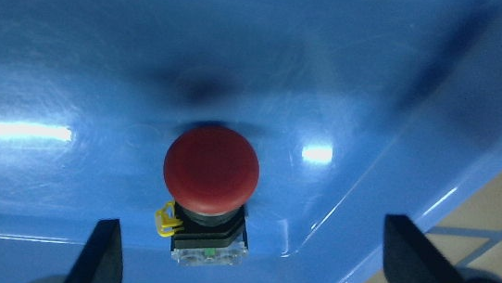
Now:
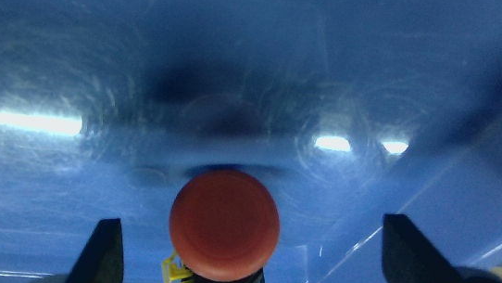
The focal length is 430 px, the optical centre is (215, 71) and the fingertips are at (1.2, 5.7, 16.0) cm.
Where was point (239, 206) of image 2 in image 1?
[224, 153]
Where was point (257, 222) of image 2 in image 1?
[239, 165]
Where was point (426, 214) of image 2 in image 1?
[390, 172]
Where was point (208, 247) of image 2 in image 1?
[197, 185]
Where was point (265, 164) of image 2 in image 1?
[247, 122]
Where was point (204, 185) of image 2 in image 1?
[193, 136]
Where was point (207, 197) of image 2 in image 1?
[195, 146]
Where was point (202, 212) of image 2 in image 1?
[192, 157]
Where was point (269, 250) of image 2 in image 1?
[250, 190]
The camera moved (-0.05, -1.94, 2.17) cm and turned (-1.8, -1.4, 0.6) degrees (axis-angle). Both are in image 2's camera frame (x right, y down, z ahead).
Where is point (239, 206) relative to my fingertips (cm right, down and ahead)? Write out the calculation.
Same point in image 1: (224, 153)
Lens distortion: small
Without the rotation = (224, 153) rotated by (1.8, 1.4, -0.6) degrees = (235, 139)
Shift in y = 139 − 206 = -67 px
Pixels from centre = 139 − 71 = 68 px
Depth = (focal length × move down − pixels from centre × move ahead) / shift = (430 × (-1.94) − 68 × 2.17) / (-67) = (-834.2 − 147.56) / (-67) = -981.76 / (-67) = 14.7 cm
Right of the camera = (x − centre x) × depth / focal length = (239 − 215) × 14.7 / 430 = 0.8 cm
Down from the camera = (y − centre y) × depth / focal length = (206 − 71) × 14.7 / 430 = 4.6 cm
Offset = (right, down, depth) − fingertips = (0.8, 4.6, 14.7) − (1.2, 5.7, 16.0) = (-0.4, -1.1, -1.3) cm
Between the fingers? maybe
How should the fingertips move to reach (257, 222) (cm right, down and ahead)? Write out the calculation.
Same point in image 1: (239, 165)
Lens distortion: small
Without the rotation = (239, 165) rotated by (1.8, 1.4, -0.6) degrees = (250, 151)
Shift in y = 151 − 222 = -71 px
Pixels from centre = 151 − 71 = 80 px
Depth = (focal length × move down − pixels from centre × move ahead) / shift = (430 × (-1.94) − 80 × 2.17) / (-71) = (-834.2 − 173.6) / (-71) = -1007.8 / (-71) = 14.2 cm
Right of the camera = (x − centre x) × depth / focal length = (257 − 215) × 14.2 / 430 = 1.4 cm
Down from the camera = (y − centre y) × depth / focal length = (222 − 71) × 14.2 / 430 = 5.0 cm
Offset = (right, down, depth) − fingertips = (1.4, 5.0, 14.2) − (1.2, 5.7, 16.0) = (0.2, -0.7, -1.8) cm
Between the fingers? yes
